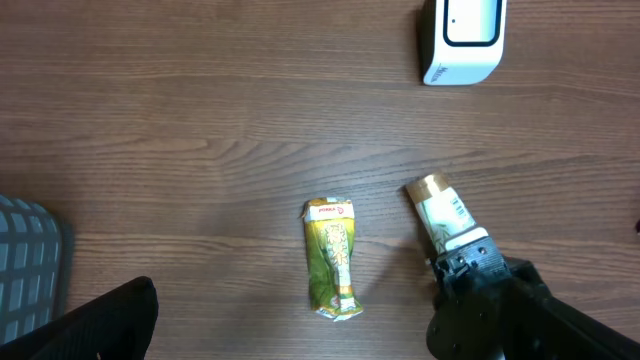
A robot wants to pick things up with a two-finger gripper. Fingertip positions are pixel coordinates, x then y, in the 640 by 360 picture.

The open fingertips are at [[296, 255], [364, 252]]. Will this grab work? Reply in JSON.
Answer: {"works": true}

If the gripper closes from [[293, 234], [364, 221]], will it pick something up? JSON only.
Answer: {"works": true}

